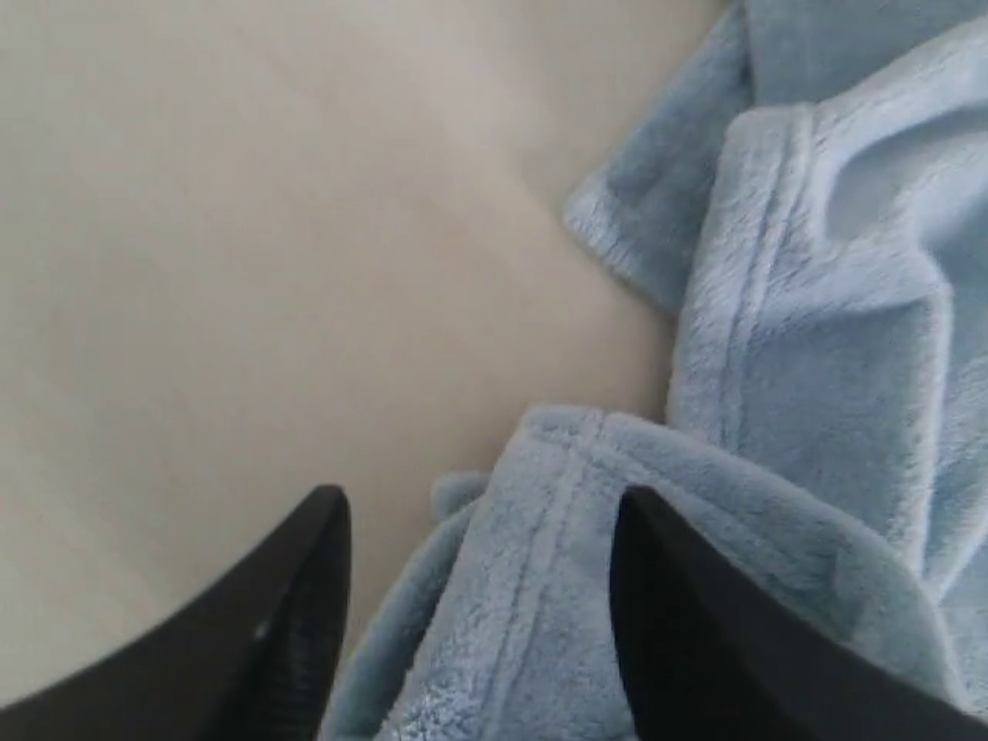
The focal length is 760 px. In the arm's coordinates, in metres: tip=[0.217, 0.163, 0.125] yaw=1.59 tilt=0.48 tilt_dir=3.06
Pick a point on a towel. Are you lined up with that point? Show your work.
Towel: pixel (818, 309)
Going straight down, the gripper lands at: (461, 486)
Gap right in the image: about 0.110 m
Gap up in the image: about 0.057 m
Image right, in the arm's axes = (cos(yaw), sin(yaw)) = (cos(1.59), sin(1.59)) = (-0.019, 1.000)
Image up, in the arm's axes = (-sin(yaw), cos(yaw)) = (-1.000, -0.019)
Move = gap right * image right + gap up * image up = 0.110 * (-0.019, 1.000) + 0.057 * (-1.000, -0.019) = (-0.059, 0.109) m
Target = tip + move = (0.217, 0.163) + (-0.059, 0.109) = (0.158, 0.272) m
Length of the move = sqrt((-0.059)^2 + 0.109^2) = 0.124 m
Lined up (within 0.02 m)? 0.124 >= 0.02, so no
